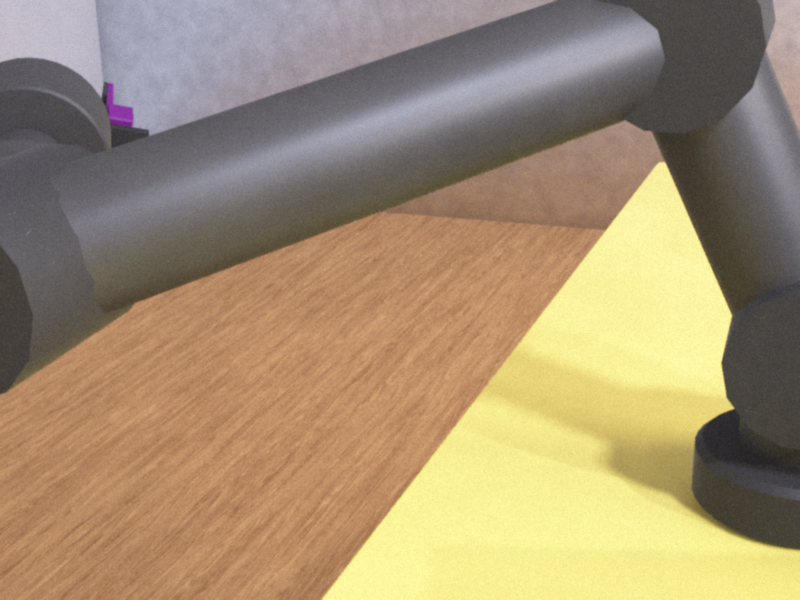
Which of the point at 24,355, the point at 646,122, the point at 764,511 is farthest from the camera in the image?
the point at 764,511

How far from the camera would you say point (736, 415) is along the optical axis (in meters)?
0.712

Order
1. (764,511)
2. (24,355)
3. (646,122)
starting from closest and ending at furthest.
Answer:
(24,355)
(646,122)
(764,511)

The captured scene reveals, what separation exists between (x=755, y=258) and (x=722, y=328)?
0.326m

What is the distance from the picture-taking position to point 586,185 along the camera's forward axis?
4.033 m

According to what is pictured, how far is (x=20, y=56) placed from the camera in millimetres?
4033

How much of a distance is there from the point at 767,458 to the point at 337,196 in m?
0.283

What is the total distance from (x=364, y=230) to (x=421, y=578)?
350.5 cm

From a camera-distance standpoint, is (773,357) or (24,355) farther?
(773,357)

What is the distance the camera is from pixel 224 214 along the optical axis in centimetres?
52.0

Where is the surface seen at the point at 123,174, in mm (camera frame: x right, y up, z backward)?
(-115, 52, -513)

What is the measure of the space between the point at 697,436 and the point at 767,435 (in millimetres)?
66

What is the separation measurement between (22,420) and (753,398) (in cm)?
239.0

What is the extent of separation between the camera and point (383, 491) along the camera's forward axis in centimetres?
243.8

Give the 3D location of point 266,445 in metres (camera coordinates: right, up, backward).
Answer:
(-0.286, -0.312, -2.635)

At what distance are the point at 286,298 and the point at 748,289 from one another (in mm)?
2912

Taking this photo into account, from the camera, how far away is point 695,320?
3.119 feet

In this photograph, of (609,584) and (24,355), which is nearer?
(24,355)

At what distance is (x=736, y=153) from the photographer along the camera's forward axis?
604 millimetres

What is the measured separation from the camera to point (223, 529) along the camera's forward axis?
7.586ft

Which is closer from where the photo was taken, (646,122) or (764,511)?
(646,122)

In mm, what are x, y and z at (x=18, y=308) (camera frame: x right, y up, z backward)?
(-146, -3, -470)

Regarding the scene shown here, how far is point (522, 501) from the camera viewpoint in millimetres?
693
